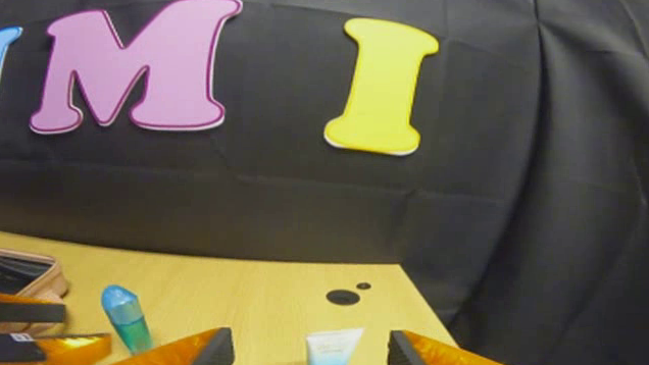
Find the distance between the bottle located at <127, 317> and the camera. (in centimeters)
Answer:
22.2 centimeters
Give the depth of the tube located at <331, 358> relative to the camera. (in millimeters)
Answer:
237 millimeters
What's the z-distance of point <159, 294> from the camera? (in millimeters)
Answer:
390 millimeters
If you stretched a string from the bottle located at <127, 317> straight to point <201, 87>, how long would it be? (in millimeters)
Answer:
376 millimeters
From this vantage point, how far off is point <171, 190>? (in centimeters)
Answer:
48.5 centimeters
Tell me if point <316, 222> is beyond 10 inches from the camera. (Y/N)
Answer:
Y
